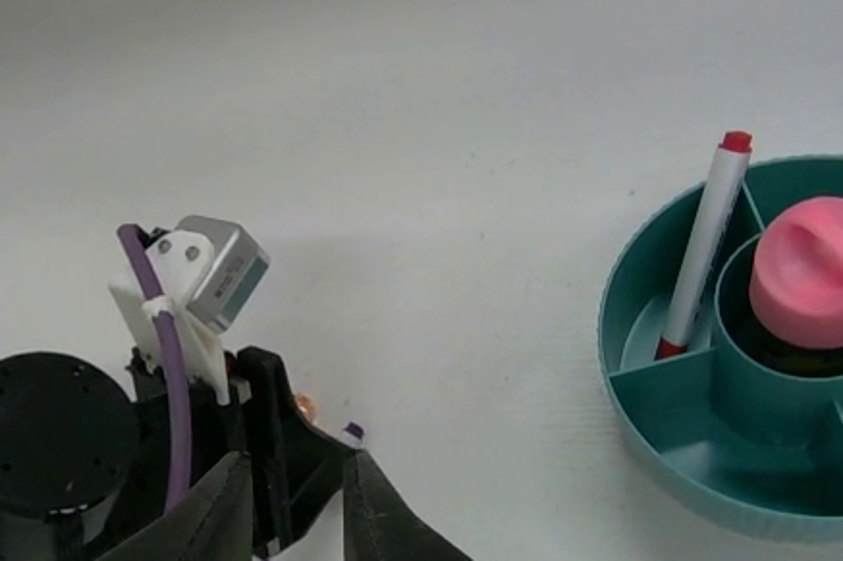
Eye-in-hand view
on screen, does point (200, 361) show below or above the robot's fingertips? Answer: Above
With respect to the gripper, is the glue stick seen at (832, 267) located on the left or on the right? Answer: Right
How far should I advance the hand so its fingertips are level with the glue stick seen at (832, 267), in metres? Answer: ~0.089 metres
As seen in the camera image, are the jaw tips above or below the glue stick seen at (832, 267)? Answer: Below
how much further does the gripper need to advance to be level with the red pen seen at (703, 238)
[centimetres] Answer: ~16.2 centimetres
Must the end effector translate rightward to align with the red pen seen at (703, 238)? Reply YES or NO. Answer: YES
